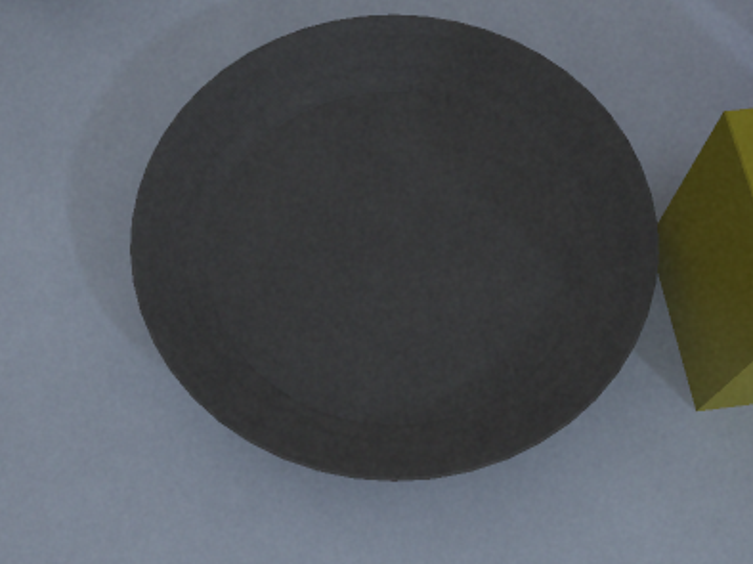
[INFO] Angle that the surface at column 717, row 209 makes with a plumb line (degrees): 0
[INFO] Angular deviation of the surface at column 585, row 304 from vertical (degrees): 54
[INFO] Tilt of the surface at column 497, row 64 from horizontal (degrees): 38
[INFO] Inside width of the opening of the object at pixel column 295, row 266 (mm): 170
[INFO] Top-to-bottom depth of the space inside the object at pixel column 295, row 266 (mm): 16
